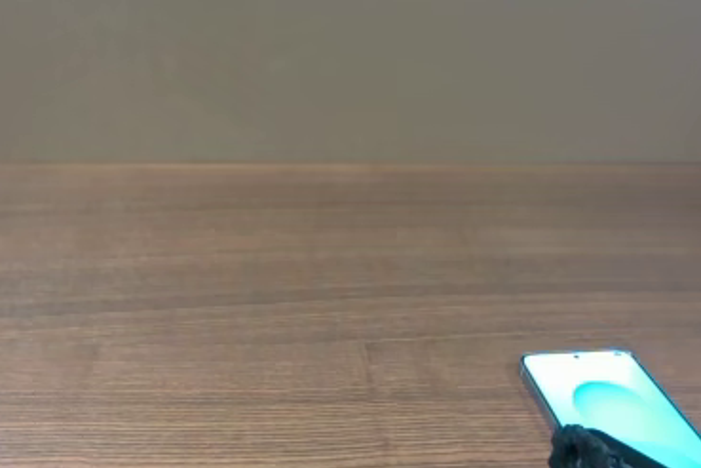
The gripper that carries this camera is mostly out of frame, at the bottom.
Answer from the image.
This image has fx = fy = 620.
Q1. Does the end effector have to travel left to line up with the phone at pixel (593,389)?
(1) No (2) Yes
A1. (1)

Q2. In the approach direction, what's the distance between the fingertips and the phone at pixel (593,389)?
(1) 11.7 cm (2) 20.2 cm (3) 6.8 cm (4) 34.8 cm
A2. (2)

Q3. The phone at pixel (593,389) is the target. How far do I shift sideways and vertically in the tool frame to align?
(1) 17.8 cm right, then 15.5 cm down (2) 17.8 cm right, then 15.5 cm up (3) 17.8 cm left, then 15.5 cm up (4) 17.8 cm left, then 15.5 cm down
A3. (1)

